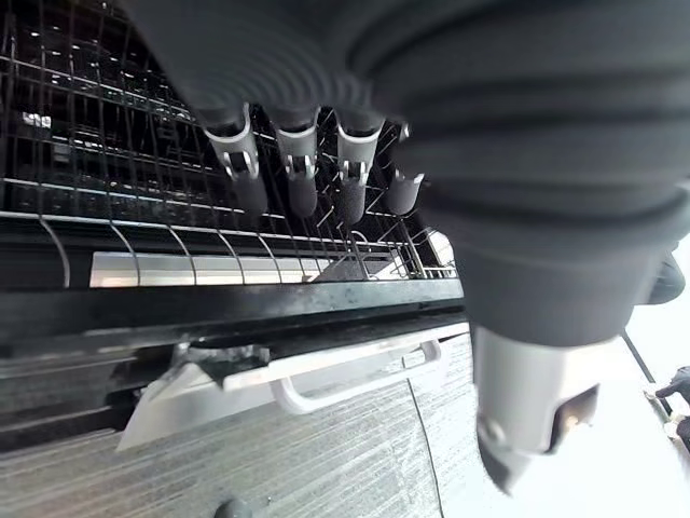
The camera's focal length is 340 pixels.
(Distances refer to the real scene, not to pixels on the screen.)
The segment joining point (112,459) and point (362,93) has a length of 66.0 cm.
In this image, the depth of point (362,93) is roughly 6.6 cm.
The z-distance from the camera to point (79,386) is 14.2 cm.
The camera sees point (112,459) at a depth of 51.8 cm.
Measured from the camera, the farther of point (646,38) and point (313,471) is point (313,471).
